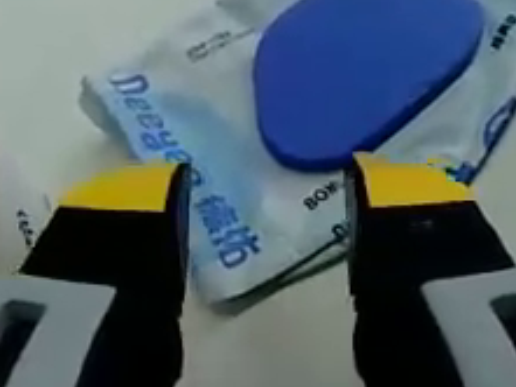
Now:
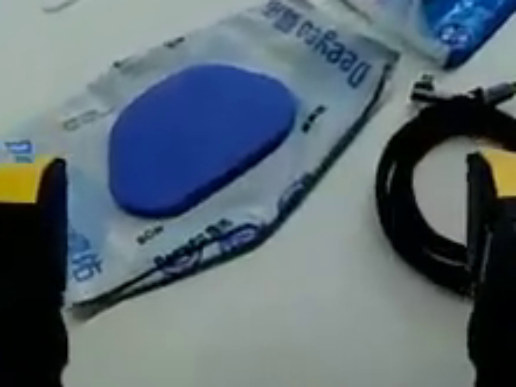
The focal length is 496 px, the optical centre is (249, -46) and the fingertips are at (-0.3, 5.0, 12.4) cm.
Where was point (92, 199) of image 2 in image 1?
[235, 151]
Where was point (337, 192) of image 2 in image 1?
out of view
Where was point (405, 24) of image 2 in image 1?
out of view
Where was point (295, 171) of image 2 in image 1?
[496, 96]
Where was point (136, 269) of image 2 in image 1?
[306, 245]
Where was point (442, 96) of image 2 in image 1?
out of view
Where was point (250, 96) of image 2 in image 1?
[427, 6]
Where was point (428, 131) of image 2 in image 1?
out of view
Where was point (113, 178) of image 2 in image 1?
[263, 120]
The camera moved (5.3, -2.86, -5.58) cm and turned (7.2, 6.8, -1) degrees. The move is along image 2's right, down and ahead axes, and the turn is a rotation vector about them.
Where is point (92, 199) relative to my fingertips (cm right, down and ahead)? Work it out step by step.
Same point in image 1: (235, 151)
Lens distortion: too large to triangulate
Depth ≈ 22.2 cm
Right of the camera ≈ -8.1 cm
Down from the camera ≈ 12.5 cm
Offset = (right, down, depth) − fingertips = (-8.1, 12.5, 22.2) − (-0.3, 5.0, 12.4) = (-7.8, 7.5, 9.8) cm
Is that point where the fingertips would close? no
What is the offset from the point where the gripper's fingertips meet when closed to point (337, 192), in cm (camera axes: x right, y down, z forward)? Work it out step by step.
Same point in image 1: out of view, so can't triangulate
Depth ≈ 22.6 cm
Right of the camera ≈ 4.4 cm
Down from the camera ≈ 11.9 cm
Offset = (right, down, depth) − fingertips = (4.4, 11.9, 22.6) − (-0.3, 5.0, 12.4) = (4.7, 6.9, 10.2) cm
Is that point where the fingertips would close? no
